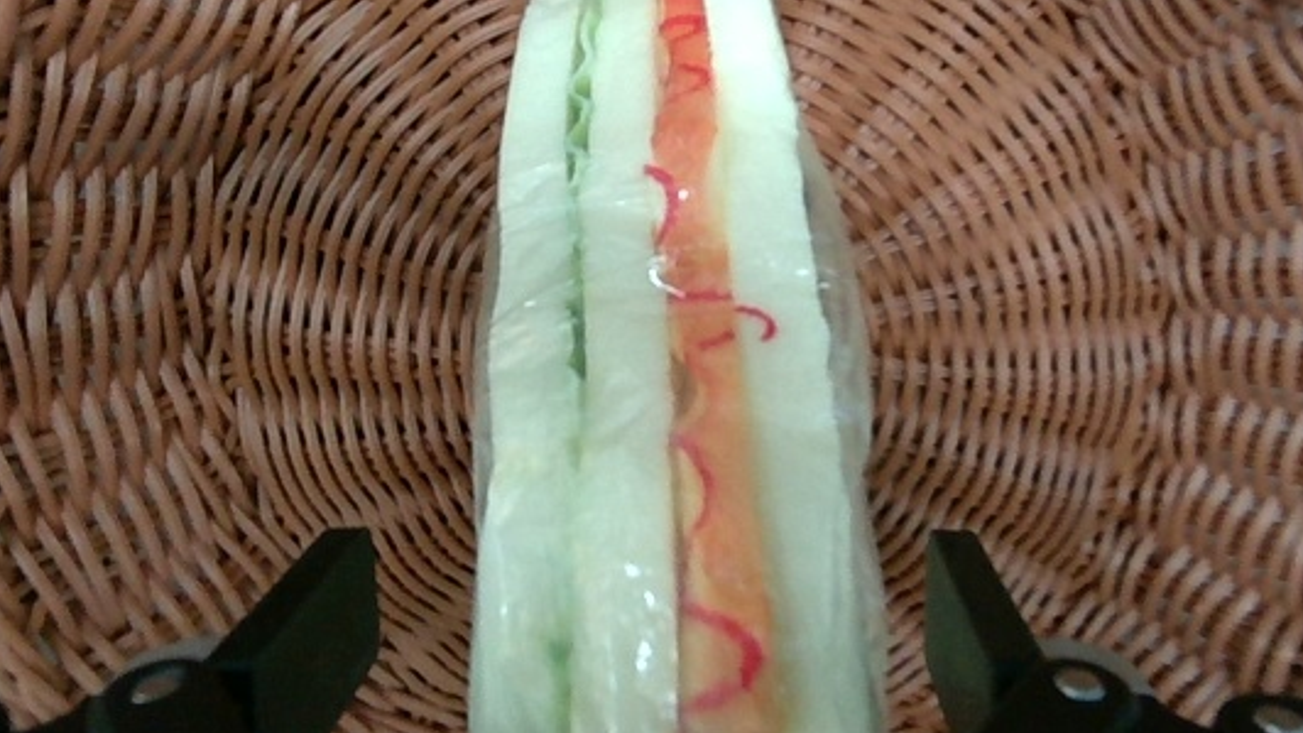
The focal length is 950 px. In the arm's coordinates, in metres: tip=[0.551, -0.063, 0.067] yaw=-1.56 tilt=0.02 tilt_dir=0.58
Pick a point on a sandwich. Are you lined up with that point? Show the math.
Sandwich: at (672, 430)
Where the gripper would land: (658, 547)
Offset right in the image ≈ 0.006 m
Offset up in the image ≈ 0.034 m
Image right, in the arm's axes = (cos(yaw), sin(yaw)) = (cos(-1.56), sin(-1.56)) = (0.011, -1.000)
Image up, in the arm's axes = (-sin(yaw), cos(yaw)) = (1.000, 0.011)
Move = offset right * image right + offset up * image up = 0.006 * (0.011, -1.000) + 0.034 * (1.000, 0.011) = (0.034, -0.006) m
New position = tip + move = (0.551, -0.063) + (0.034, -0.006) = (0.585, -0.069) m
Length of the move = sqrt(0.034^2 + (-0.006)^2) = 0.035 m
Lined up (within 0.02 m)? 0.035 >= 0.02, so no
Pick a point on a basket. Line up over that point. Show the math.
Basket: at (1211, 131)
Where the gripper would land: (658, 547)
Offset right in the image ≈ 0.111 m
Offset up in the image ≈ 0.069 m
Image right, in the arm's axes = (cos(yaw), sin(yaw)) = (cos(-1.56), sin(-1.56)) = (0.011, -1.000)
Image up, in the arm's axes = (-sin(yaw), cos(yaw)) = (1.000, 0.011)
Move = offset right * image right + offset up * image up = 0.111 * (0.011, -1.000) + 0.069 * (1.000, 0.011) = (0.070, -0.110) m
New position = tip + move = (0.551, -0.063) + (0.070, -0.110) = (0.621, -0.173) m
Length of the move = sqrt(0.070^2 + (-0.110)^2) = 0.130 m
Already lined up (within 0.02 m)? 0.130 >= 0.02, so no
